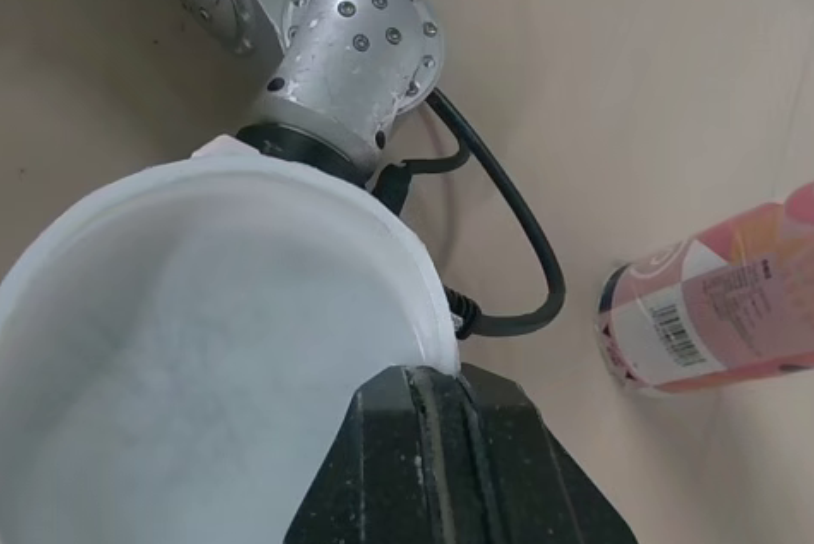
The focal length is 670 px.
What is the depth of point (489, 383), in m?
0.079
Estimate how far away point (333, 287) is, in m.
0.111
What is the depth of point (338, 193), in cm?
10.3
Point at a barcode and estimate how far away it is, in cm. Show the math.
Pixel: (670, 330)
Endpoints: (659, 307), (691, 366)
Apparent size = √((691 - 659)² + (366 - 307)²) = 67 px
Actual size ≈ 2.7 cm
Distance from the camera = focal length · actual size / apparent size = 670 · 2.7 / 67 = 27.0 cm
